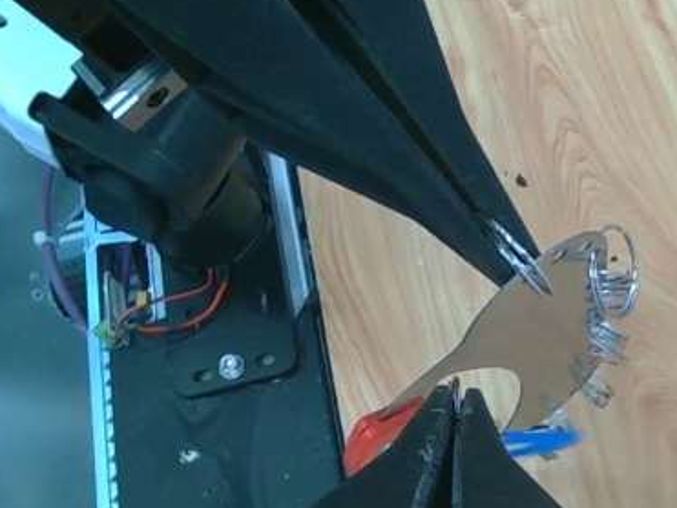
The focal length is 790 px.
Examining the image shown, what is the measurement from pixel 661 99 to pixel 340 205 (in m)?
0.208

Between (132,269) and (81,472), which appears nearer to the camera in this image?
(81,472)

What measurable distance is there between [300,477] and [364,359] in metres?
0.071

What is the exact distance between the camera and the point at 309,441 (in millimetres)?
423

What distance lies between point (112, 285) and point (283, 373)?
12.4 centimetres

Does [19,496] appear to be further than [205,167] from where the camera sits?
Yes

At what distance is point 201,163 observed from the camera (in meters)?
0.369

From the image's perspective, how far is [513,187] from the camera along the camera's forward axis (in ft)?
1.513

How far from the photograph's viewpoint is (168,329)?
1.523 ft

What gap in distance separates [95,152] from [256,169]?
0.456ft

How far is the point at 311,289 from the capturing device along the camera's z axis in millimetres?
463

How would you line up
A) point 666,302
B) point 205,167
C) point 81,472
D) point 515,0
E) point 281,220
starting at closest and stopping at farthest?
point 205,167 → point 666,302 → point 81,472 → point 281,220 → point 515,0

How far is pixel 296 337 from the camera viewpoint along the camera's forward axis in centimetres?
45.0

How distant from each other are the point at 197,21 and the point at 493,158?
1.206 ft

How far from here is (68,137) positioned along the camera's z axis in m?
0.354

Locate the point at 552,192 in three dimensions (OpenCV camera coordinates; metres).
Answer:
(0.126, -0.036, 0.454)

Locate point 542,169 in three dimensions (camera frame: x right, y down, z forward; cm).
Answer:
(12.3, -5.1, 46.2)

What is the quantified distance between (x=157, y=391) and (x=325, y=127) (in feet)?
1.114

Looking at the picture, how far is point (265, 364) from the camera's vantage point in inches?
17.43

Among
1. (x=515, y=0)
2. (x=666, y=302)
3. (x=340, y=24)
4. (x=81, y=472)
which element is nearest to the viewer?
(x=340, y=24)

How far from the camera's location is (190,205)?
14.59 inches

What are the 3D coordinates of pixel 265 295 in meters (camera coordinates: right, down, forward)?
(-0.039, 0.024, 0.461)

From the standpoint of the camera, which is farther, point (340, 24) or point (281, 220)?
point (281, 220)
